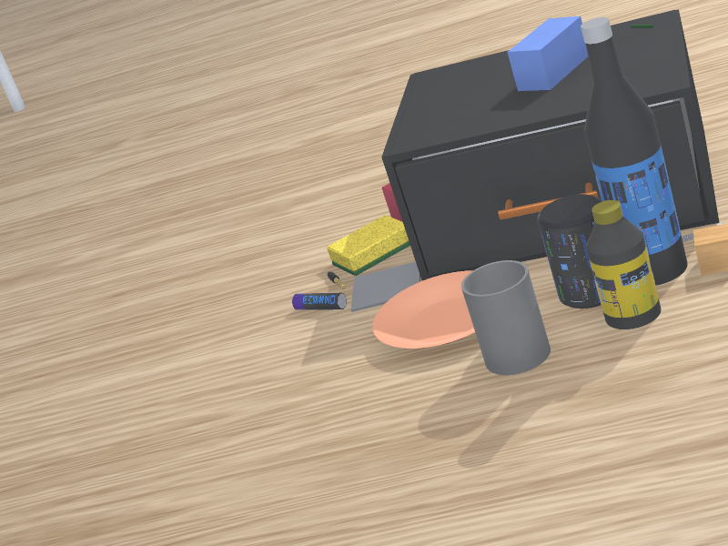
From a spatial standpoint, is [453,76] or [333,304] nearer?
[333,304]

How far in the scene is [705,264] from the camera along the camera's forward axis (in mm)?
1484

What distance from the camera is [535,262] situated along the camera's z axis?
5.375 feet

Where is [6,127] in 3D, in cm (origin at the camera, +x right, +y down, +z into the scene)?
(-78.0, -31.7, 294.2)

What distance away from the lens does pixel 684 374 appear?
1.334 m

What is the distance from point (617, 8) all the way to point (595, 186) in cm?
91.0

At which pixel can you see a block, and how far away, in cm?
(548, 54), 162.8 cm

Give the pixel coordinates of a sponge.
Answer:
(369,245)

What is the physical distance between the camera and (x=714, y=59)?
2037 mm

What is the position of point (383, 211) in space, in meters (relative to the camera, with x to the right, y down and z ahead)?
(0.028, -0.087, 1.915)

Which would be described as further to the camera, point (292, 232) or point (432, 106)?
point (292, 232)

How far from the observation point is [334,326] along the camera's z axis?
1.653m

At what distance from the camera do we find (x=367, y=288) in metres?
1.706

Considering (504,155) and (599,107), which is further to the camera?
(504,155)

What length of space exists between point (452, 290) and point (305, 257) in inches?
12.02

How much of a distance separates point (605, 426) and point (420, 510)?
197mm

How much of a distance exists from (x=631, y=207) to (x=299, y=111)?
1068 mm

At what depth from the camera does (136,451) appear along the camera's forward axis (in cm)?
153.1

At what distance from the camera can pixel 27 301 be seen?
2.026 m
